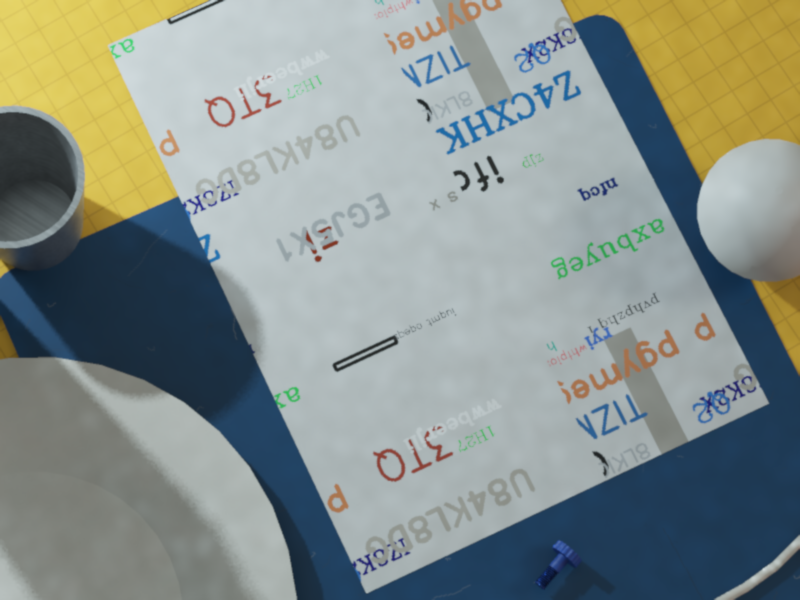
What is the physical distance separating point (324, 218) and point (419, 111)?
7.1 centimetres

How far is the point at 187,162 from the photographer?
4.214 feet

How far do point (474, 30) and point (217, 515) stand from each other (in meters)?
0.27

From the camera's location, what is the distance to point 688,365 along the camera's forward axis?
1.26 metres

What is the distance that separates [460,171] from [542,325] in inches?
3.37

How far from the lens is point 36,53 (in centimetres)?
129.9

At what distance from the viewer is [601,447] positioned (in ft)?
4.10

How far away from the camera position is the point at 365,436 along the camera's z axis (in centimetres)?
125.2

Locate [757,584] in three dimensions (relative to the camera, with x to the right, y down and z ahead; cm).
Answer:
(16.6, 13.2, 123.3)

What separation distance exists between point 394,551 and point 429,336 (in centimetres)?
10.4

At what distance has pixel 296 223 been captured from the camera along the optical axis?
1.28 metres

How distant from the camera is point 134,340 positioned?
1.26 meters

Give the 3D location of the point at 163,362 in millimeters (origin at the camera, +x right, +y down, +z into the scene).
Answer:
(-112, 30, 1261)

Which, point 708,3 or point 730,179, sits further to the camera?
point 708,3

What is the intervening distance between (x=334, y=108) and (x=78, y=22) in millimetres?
133

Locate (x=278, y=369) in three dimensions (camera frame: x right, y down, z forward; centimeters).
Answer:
(-5.8, 3.3, 126.0)

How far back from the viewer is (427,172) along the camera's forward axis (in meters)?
1.28

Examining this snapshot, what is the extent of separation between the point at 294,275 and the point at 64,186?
0.386ft

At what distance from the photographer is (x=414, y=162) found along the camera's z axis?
128.4 cm
